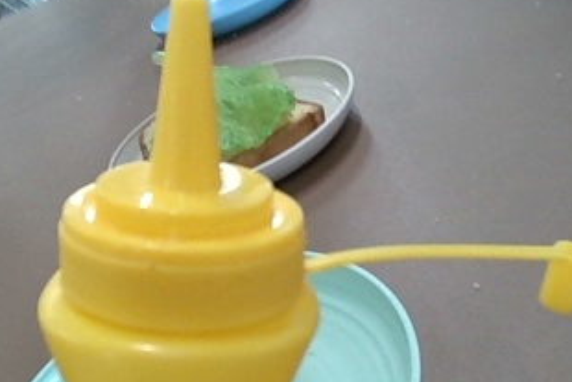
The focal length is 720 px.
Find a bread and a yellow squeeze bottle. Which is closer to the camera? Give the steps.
Bread: pixel (305, 117), depth ~ 50.4 cm
Yellow squeeze bottle: pixel (178, 307), depth ~ 9.3 cm
Comparison: 9.3 < 50.4
Closer to the camera: yellow squeeze bottle
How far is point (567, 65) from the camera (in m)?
0.463
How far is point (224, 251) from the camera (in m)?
0.093
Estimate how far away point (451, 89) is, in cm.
50.0
